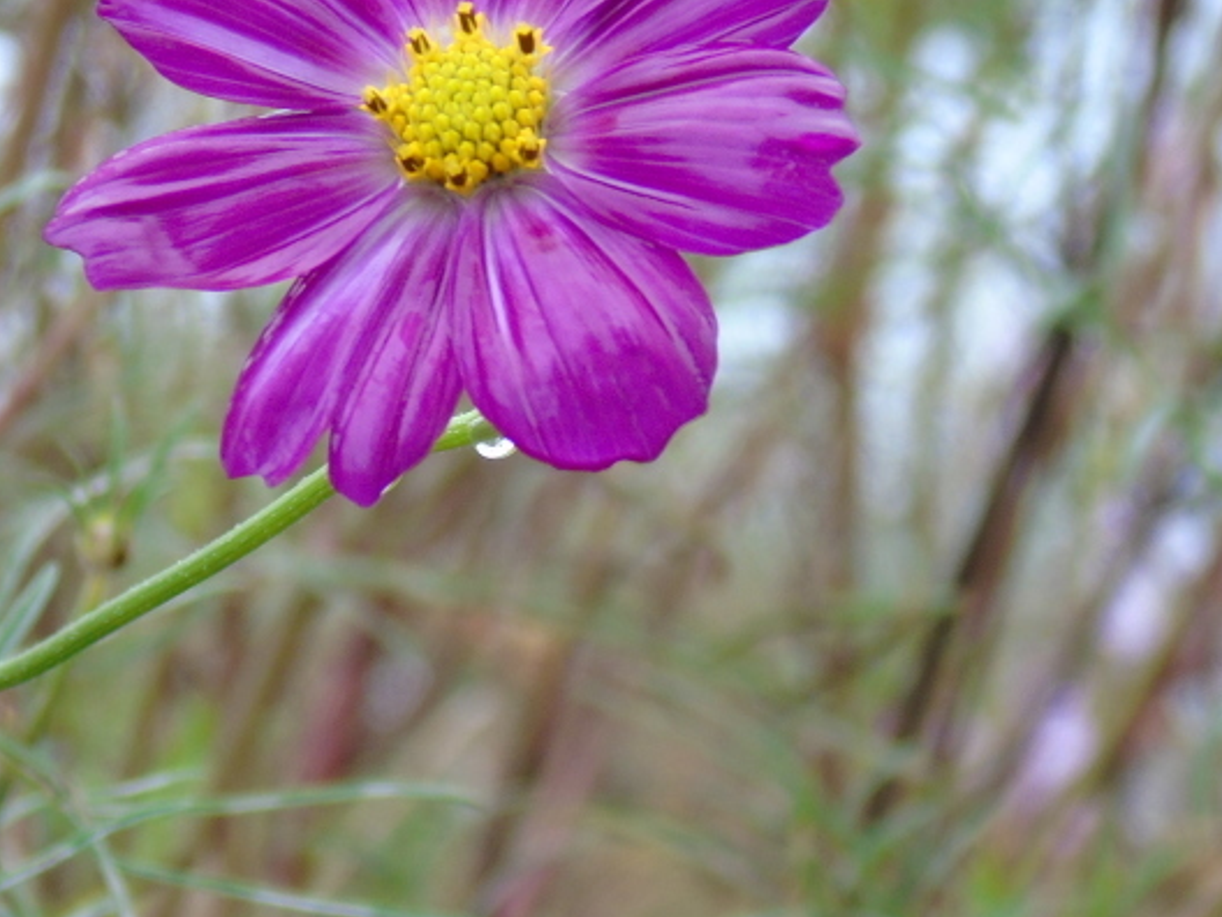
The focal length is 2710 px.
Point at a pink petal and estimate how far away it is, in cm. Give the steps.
Pixel: (230, 202)
Opposite edges: (49, 239), (392, 170)
Apparent size = √((392 - 49)² + (239 - 170)²) = 350 px
True size ≈ 3.0 cm
Depth = focal length · true size / apparent size = 2710 · 3.0 / 350 = 23.2 cm
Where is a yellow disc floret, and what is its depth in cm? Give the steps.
Pixel: (468, 105)
Opposite edges: (401, 172), (538, 28)
Apparent size = √((538 - 401)² + (172 - 28)²) = 199 px
True size ≈ 1.8 cm
Depth = focal length · true size / apparent size = 2710 · 1.8 / 199 = 24.5 cm
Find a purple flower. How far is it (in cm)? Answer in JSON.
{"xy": [473, 123], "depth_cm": 24.3}
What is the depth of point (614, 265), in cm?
22.9
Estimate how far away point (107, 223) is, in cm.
22.2
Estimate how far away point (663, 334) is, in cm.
22.0
